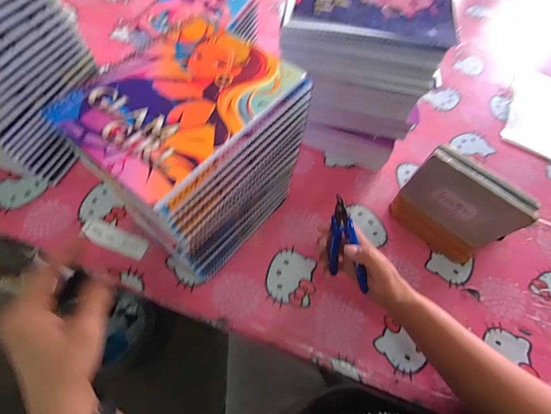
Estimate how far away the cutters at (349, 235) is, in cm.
35.4
